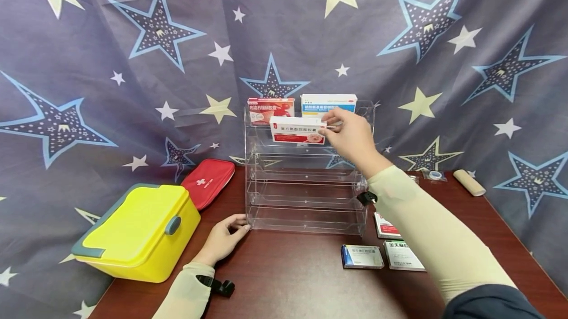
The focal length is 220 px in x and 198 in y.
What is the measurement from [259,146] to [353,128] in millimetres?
393

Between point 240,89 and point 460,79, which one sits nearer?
point 460,79

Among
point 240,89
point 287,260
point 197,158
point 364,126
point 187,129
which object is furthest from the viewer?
point 197,158

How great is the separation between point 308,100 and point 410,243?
1.229 feet

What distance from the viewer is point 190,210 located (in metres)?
0.587

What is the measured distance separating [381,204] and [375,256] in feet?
0.669

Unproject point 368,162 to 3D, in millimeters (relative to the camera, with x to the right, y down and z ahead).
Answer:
(161, 6, 411)

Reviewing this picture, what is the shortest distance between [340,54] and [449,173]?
0.579m

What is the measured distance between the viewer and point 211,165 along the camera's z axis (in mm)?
810

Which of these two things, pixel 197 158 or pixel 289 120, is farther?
pixel 197 158

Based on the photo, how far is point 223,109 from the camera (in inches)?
27.94

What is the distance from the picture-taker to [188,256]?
1.883 ft

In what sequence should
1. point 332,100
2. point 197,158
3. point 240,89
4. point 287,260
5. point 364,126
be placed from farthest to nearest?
point 197,158 → point 240,89 → point 287,260 → point 332,100 → point 364,126

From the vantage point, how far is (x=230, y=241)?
1.770ft

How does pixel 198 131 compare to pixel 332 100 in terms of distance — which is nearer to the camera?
pixel 332 100

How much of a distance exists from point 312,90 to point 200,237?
545 mm

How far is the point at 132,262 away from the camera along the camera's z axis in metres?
0.441

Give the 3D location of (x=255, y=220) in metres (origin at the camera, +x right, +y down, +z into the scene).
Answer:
(-0.082, 0.193, 0.627)

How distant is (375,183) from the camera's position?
1.273 ft

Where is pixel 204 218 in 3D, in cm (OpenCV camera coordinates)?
(-24.2, 20.1, 67.5)

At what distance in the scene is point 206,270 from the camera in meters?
0.482

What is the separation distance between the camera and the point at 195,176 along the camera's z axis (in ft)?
2.600

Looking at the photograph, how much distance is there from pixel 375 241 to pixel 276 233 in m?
0.263
